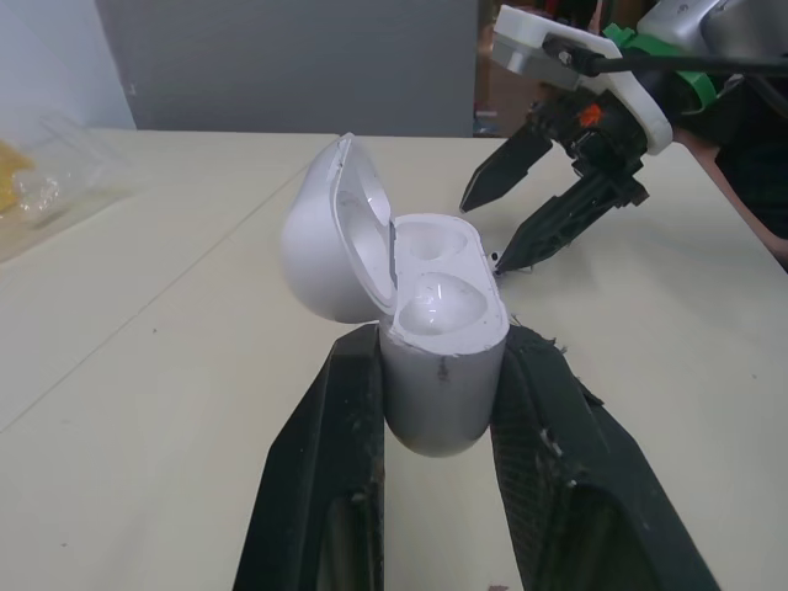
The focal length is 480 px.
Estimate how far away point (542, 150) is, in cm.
29.6
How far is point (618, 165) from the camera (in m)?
0.249
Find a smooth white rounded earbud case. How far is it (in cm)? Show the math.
Pixel: (414, 273)
Edge pixels: (313, 162), (491, 410)
Span in pixels = sqrt((491 - 313)^2 + (410 - 162)^2) = 305 px
Real span ≈ 5.4 cm
Distance = focal length * real span / span in pixels = 480 * 5.4 / 305 = 8.5 cm
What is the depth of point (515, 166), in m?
0.303
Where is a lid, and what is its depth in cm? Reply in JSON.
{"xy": [337, 237], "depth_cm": 7.2}
